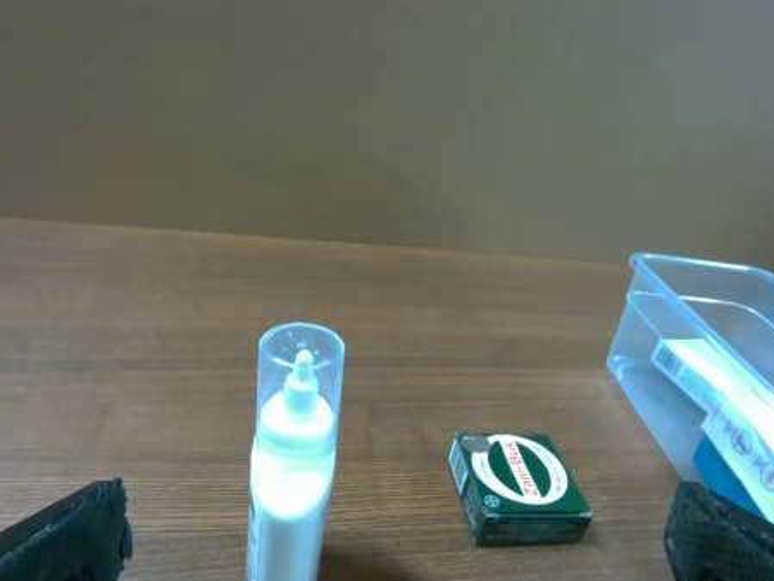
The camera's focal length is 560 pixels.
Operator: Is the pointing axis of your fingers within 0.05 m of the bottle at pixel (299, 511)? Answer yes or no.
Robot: no
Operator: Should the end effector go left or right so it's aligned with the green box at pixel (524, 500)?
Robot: right
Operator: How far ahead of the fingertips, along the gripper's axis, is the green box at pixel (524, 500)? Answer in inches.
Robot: 6 in
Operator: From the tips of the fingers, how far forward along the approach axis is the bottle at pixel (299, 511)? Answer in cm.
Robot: 6 cm
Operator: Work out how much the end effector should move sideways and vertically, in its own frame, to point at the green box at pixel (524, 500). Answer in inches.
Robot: right by 3 in / down by 6 in
